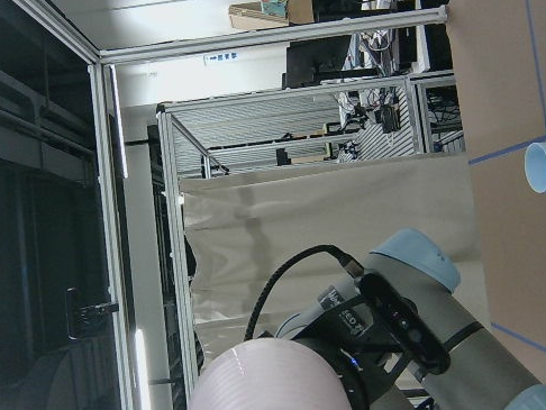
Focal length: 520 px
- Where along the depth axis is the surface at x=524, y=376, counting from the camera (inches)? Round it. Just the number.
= 16
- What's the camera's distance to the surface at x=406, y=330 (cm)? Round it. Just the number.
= 41
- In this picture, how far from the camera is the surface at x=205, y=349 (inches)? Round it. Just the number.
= 74
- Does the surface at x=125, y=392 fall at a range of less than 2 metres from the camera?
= Yes.
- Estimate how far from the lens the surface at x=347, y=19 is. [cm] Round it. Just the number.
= 131
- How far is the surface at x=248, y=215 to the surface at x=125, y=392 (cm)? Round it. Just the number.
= 78
